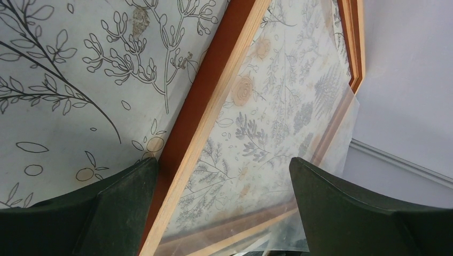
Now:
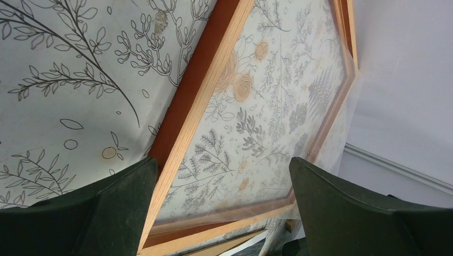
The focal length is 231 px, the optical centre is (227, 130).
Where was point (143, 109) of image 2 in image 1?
[124, 122]
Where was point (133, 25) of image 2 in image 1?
[104, 25]
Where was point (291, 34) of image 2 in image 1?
[297, 29]
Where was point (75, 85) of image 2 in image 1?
[32, 102]
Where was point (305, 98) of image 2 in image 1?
[311, 97]
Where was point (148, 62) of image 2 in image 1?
[127, 69]
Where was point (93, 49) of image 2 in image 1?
[53, 57]
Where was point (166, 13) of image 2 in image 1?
[147, 9]
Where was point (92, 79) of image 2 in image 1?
[55, 93]
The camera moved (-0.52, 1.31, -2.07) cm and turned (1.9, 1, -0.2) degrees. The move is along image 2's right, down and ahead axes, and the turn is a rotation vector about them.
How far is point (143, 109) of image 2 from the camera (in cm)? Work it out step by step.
Same point in image 1: (124, 122)
Lens distortion: small
With the camera's turn undone = (124, 122) rotated by (-1.9, -1, 0.2) degrees = (119, 129)
Disparity in x = 119 - 143 = -24 px
Pixels from centre = 119 - 227 = -108 px
Depth = (focal length * move right - pixels from centre * move ahead) / disparity = (231 * (-0.52) - (-108) * (-2.07)) / (-24) = (-120.12 - 223.56) / (-24) = -343.68 / (-24) = 14.3 cm
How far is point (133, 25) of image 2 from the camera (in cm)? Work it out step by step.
Same point in image 1: (104, 25)
Lens distortion: small
With the camera's turn undone = (104, 25) rotated by (-1.9, -1, 0.2) degrees = (101, 33)
Disparity in x = 101 - 133 = -32 px
Pixels from centre = 101 - 227 = -126 px
Depth = (focal length * move right - pixels from centre * move ahead) / disparity = (231 * (-0.52) - (-126) * (-2.07)) / (-32) = (-120.12 - 260.82) / (-32) = -380.94 / (-32) = 11.9 cm
